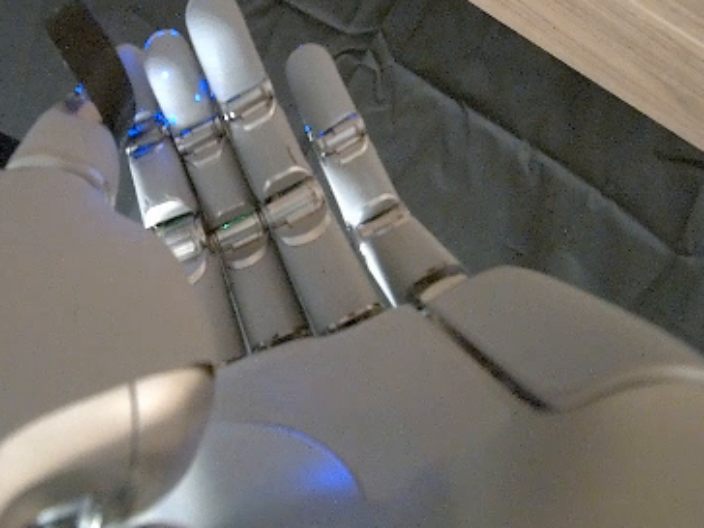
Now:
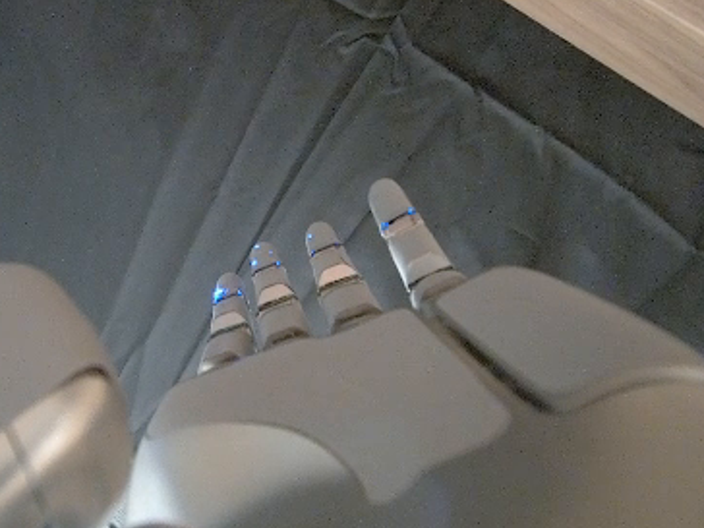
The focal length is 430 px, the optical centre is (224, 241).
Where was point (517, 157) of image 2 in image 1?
[504, 172]
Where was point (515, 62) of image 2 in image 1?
[498, 76]
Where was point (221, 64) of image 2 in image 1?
hidden
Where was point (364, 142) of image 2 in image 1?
hidden
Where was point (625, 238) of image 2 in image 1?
[609, 246]
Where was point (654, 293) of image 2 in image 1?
[637, 296]
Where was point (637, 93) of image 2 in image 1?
[615, 104]
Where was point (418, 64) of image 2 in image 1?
[401, 80]
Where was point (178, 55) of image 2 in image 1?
hidden
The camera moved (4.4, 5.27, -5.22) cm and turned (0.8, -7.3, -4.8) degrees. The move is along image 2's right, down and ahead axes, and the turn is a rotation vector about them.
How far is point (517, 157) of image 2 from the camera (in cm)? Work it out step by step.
In image 1: (504, 172)
Lens distortion: small
With the camera's turn undone = (504, 172) rotated by (-0.8, 7.3, 4.8) degrees = (594, 200)
Parallax in x = 594 - 517 = 77 px
Pixels from centre = 594 - 224 = 370 px
Depth = (focal length * move right - pixels from centre * move ahead) / parallax = (430 * 4.4 - 370 * (-5.22)) / 77 = (1892 - (-1931.4)) / 77 = 3823.4 / 77 = 49.7 cm
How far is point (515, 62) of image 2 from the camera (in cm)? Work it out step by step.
In image 1: (498, 76)
Lens distortion: small, but non-square pixels can throw off triangulation
Depth ≈ 48.1 cm
